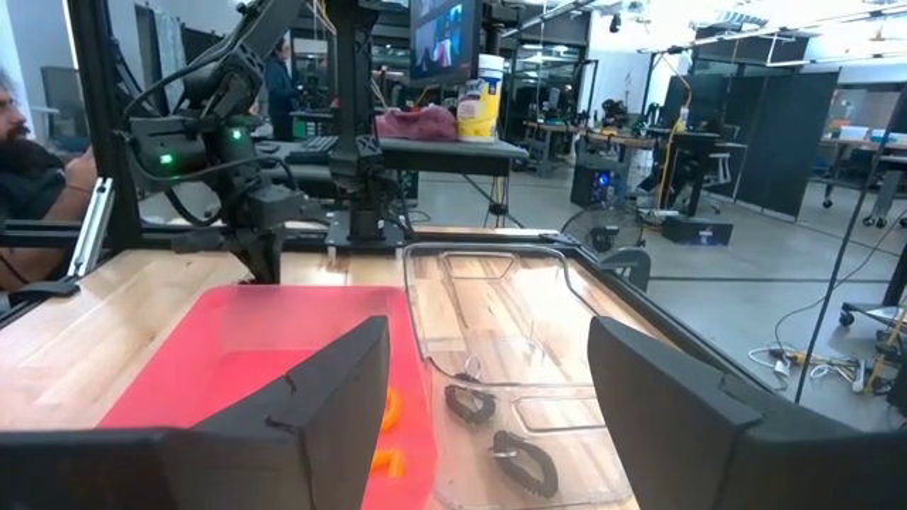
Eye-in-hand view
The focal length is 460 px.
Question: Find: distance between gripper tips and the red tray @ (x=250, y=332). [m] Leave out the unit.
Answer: 0.395

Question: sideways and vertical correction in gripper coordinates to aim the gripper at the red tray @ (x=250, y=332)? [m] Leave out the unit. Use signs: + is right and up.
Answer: (-0.204, -0.168)

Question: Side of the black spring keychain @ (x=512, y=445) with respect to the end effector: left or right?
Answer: right

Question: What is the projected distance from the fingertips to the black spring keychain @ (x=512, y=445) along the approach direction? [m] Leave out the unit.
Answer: 0.189

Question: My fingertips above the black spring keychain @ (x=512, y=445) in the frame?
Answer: yes

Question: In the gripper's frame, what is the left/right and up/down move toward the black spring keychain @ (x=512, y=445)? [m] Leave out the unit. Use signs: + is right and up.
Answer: (0.039, -0.210)

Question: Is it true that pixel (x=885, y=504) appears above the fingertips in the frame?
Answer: no

